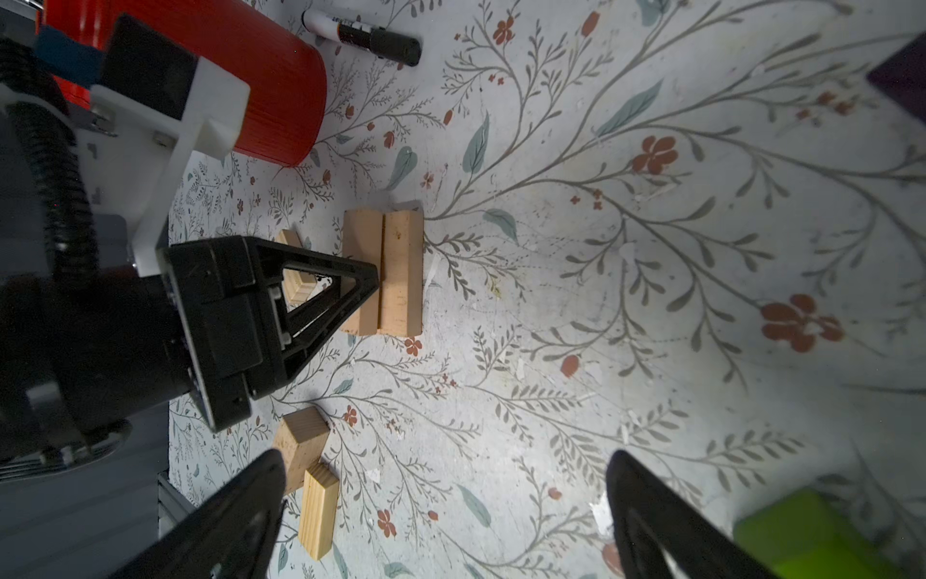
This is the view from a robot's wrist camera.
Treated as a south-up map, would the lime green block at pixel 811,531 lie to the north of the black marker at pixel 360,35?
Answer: Yes.
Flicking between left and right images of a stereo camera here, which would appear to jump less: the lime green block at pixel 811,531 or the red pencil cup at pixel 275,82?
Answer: The red pencil cup.
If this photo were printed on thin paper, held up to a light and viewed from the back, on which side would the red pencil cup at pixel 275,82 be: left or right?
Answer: Right.
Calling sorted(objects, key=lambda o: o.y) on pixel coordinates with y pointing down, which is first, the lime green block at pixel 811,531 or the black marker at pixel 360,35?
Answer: The black marker.
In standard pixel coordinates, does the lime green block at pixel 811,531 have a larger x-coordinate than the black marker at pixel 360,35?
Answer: Yes.
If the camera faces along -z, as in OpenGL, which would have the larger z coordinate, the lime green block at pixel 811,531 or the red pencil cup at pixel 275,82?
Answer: The lime green block.
